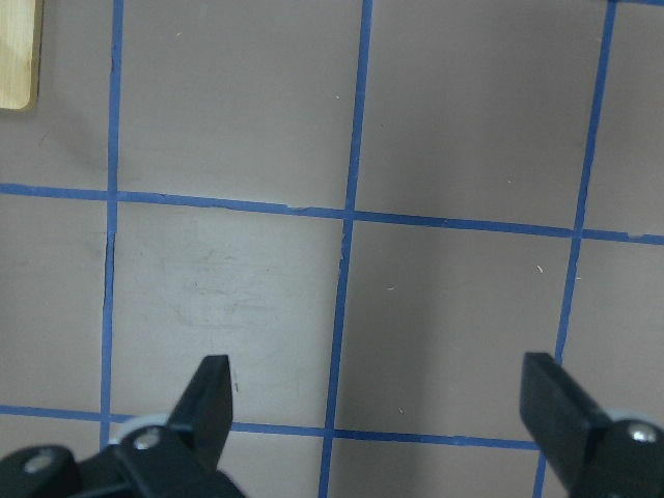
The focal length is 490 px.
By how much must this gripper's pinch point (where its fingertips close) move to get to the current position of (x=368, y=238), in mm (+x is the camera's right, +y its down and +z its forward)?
(17, -48, 338)

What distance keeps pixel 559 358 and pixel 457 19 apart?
0.365 meters

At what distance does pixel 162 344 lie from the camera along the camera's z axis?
50.5 cm

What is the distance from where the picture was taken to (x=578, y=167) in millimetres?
494

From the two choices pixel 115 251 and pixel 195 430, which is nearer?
pixel 195 430

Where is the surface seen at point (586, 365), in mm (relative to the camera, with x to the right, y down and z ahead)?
(265, 127, 521)

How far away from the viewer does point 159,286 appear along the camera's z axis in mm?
497

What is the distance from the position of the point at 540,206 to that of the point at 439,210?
0.104 m

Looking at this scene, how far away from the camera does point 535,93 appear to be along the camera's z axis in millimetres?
484

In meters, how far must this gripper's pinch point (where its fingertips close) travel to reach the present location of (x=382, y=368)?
0.368

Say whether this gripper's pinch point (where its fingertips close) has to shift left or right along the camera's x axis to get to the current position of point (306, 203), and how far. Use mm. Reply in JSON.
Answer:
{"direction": "left", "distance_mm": 46}

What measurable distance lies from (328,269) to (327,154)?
11.7cm

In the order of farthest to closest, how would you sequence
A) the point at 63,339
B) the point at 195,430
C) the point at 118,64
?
the point at 63,339 > the point at 118,64 > the point at 195,430

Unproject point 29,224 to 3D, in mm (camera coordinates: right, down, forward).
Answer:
(-312, -23, 486)

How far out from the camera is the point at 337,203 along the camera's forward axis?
492mm

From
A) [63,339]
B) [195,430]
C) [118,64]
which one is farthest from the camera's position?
[63,339]

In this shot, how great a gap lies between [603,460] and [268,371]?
0.449 m

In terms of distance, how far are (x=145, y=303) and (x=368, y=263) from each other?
9.17 inches

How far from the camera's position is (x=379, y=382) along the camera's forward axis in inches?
20.31

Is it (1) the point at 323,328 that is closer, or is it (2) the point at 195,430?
(2) the point at 195,430

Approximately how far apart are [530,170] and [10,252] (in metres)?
0.533

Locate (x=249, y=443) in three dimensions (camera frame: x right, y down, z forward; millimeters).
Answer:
(-98, 211, 521)

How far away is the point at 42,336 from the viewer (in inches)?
19.69

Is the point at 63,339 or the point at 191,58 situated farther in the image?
the point at 63,339

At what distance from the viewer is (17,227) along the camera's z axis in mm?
486

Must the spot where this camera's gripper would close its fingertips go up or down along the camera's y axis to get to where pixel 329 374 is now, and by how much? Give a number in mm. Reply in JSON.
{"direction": "down", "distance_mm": 95}

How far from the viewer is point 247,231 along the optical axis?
0.493 m
